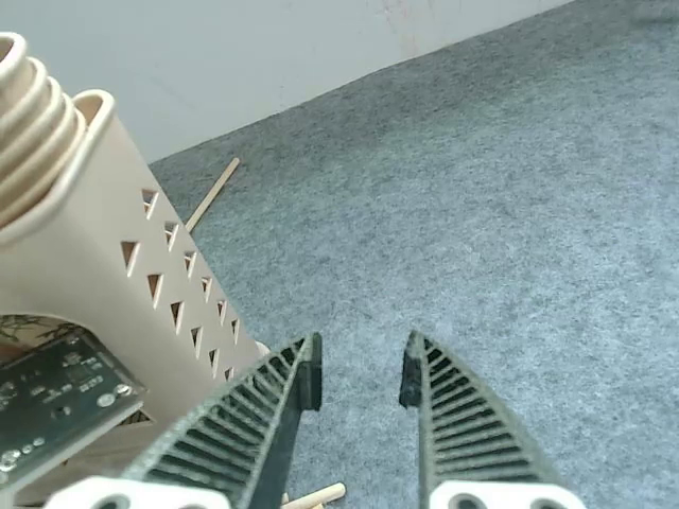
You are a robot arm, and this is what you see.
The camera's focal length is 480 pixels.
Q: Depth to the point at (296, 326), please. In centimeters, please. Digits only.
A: 28
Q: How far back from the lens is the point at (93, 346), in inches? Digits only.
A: 6
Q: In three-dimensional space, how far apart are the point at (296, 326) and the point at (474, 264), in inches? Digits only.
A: 4
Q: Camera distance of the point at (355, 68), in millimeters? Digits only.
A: 462
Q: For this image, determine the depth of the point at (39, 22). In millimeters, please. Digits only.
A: 349
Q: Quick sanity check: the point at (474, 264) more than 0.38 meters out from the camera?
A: no
